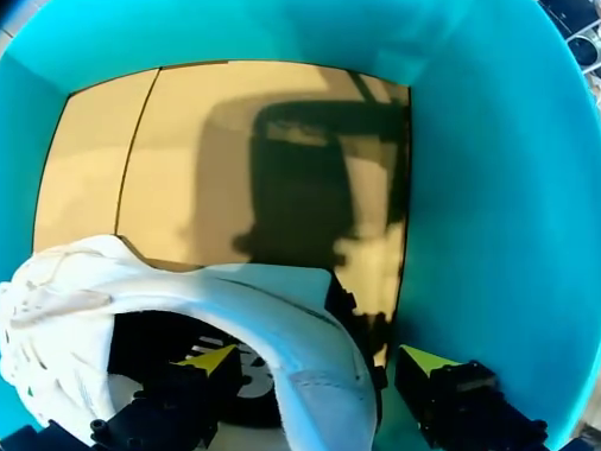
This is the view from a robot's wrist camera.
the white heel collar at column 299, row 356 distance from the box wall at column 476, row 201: 94 mm
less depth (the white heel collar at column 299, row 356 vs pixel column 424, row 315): the white heel collar at column 299, row 356
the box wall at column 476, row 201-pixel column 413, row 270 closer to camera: the box wall at column 476, row 201
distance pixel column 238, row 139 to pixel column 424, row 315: 160 mm
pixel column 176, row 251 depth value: 155 mm
